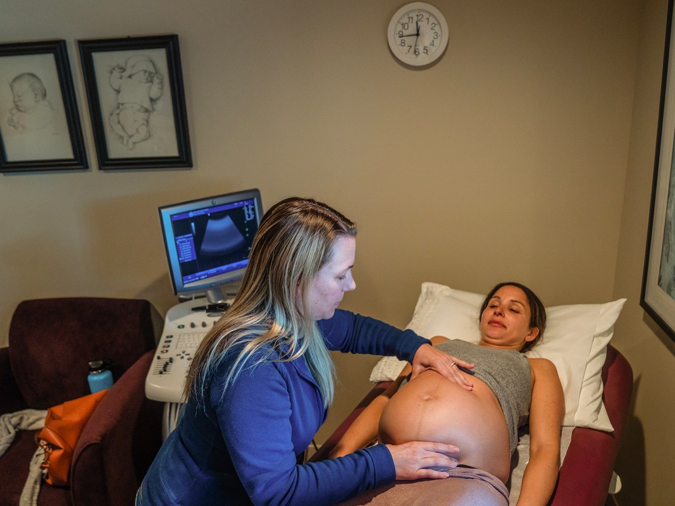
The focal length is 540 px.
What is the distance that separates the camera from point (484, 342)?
1.88 meters

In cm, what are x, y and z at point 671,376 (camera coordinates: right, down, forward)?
(101, 37, 163)

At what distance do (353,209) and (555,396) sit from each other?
109 centimetres

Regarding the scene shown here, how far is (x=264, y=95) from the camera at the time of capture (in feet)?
7.30

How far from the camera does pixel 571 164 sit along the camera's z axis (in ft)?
6.87

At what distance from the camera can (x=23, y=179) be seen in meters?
2.42

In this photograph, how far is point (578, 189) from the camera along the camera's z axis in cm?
211

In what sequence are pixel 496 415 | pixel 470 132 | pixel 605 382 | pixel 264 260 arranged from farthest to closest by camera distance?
pixel 470 132 → pixel 605 382 → pixel 496 415 → pixel 264 260

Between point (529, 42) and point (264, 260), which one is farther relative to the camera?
point (529, 42)

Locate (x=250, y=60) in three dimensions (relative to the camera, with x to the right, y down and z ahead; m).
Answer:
(-0.35, -0.78, 2.19)

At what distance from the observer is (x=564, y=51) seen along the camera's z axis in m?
2.00

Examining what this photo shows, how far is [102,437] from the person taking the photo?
168 centimetres

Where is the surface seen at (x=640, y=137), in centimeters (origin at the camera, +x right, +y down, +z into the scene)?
(108, -41, 192)

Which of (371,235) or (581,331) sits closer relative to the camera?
(581,331)

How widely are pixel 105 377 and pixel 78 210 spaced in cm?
76

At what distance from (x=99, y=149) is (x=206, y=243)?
70 centimetres

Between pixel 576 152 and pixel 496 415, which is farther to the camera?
pixel 576 152

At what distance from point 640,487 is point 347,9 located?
201 centimetres

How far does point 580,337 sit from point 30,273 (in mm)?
2350

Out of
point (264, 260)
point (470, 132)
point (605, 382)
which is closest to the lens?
point (264, 260)

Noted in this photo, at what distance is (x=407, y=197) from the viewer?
2242mm

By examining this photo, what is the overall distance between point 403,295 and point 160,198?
1.14 metres

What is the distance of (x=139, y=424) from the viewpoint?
1948mm
